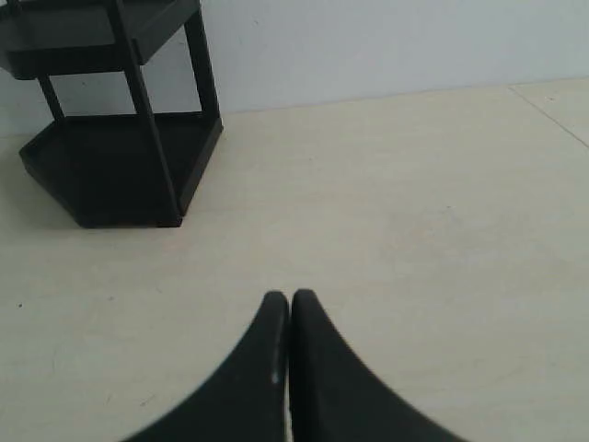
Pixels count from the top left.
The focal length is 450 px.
Q: Need depth of point (576, 48) from the camera. I need it in cm.
A: The camera is 64.8 centimeters from point (576, 48).
Q: Which is closer: point (579, 345), point (415, 157)?
A: The nearer one is point (579, 345).
Q: Which is further off, point (530, 136) or point (28, 89)?
A: Farther: point (28, 89)
Q: Next, the distance between point (60, 81) and point (530, 136). I need it in cm.
A: Best guess: 61.4 centimeters.
